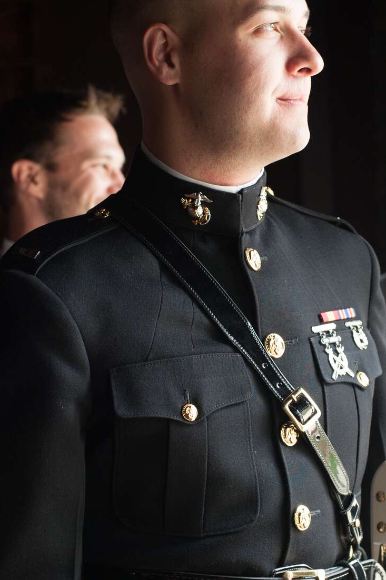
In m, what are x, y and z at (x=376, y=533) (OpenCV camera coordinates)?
(0.24, 0.32, 1.53)

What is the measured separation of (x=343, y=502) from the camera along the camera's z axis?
1.41 metres

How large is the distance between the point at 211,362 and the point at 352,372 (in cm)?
21

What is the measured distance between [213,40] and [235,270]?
0.92 ft

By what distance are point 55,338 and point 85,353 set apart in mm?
40

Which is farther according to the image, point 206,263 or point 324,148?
point 324,148

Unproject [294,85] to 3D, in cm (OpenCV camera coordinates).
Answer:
(12, -25, 142)

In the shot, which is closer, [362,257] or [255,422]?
[255,422]

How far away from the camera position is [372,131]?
193 inches

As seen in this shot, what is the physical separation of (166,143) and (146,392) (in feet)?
1.12

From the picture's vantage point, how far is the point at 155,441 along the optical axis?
132cm

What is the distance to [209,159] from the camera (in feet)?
4.79

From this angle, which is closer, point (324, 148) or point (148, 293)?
point (148, 293)

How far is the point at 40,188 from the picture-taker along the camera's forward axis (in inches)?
111

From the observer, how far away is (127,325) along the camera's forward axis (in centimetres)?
135

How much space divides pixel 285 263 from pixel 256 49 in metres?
0.28

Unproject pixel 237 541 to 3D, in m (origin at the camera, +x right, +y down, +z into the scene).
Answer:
(0.05, 0.29, 1.32)

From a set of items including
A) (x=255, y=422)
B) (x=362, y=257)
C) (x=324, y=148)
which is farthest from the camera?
(x=324, y=148)

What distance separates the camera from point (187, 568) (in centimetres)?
131

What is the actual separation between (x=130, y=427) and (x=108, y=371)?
0.07 metres

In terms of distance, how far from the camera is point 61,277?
1.37 m

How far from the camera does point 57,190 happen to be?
2.80m

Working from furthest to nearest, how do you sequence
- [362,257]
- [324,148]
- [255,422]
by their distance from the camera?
[324,148]
[362,257]
[255,422]
